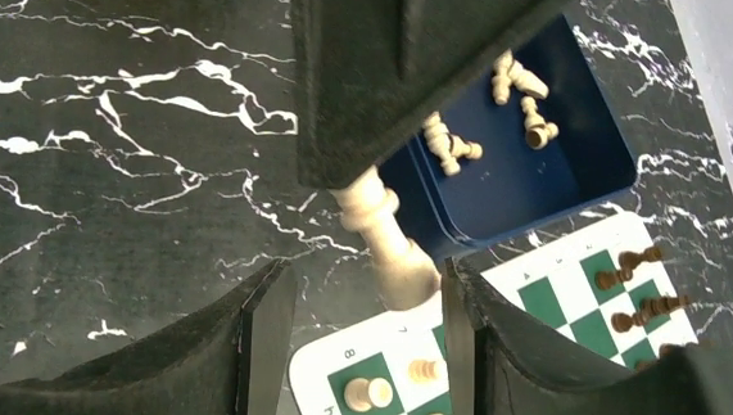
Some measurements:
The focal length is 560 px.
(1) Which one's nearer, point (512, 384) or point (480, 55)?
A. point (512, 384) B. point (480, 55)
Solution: A. point (512, 384)
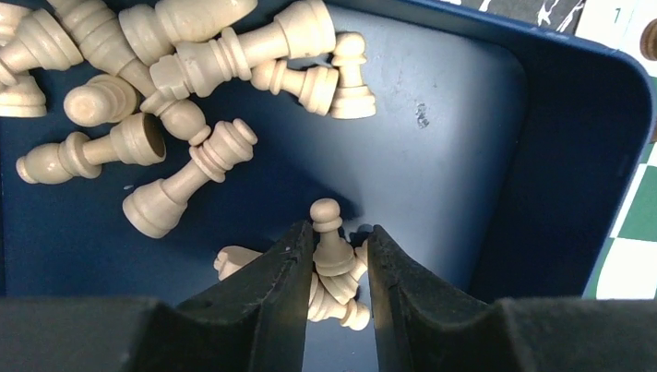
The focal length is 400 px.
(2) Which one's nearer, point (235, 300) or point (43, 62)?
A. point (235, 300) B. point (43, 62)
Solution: A. point (235, 300)
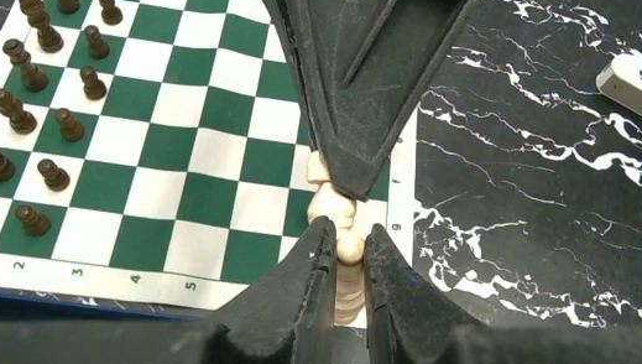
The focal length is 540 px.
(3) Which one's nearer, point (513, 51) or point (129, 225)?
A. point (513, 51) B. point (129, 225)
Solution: B. point (129, 225)
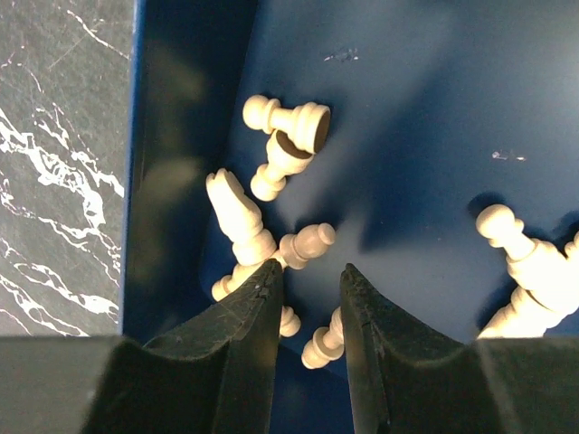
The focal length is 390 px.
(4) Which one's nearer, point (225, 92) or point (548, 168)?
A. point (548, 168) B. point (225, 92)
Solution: A. point (548, 168)
